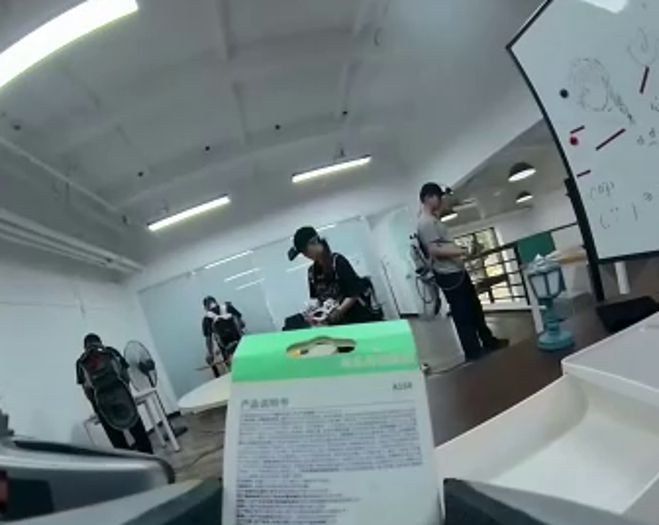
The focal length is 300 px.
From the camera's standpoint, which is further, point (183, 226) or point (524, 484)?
point (183, 226)

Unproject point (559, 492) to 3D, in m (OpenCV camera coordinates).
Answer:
(0.204, 0.184, 0.164)

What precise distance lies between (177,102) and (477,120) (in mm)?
3546

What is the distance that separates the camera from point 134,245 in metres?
4.831

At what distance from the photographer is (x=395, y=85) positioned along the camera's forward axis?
413.3 centimetres

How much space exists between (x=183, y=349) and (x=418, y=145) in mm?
5138

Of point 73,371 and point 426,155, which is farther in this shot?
point 426,155

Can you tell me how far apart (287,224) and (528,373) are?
4951 millimetres

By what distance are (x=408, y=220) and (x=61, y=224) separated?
5488 mm

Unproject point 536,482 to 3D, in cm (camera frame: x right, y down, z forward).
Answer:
(19.6, 19.1, 18.9)

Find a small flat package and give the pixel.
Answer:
(332, 512)

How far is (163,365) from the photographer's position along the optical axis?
173.81 inches

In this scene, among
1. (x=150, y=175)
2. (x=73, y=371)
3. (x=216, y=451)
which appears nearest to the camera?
(x=216, y=451)

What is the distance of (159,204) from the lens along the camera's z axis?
15.887ft

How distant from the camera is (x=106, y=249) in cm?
400.1

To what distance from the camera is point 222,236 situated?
501.2cm

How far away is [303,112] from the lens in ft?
14.135

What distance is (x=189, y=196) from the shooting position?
197.22 inches
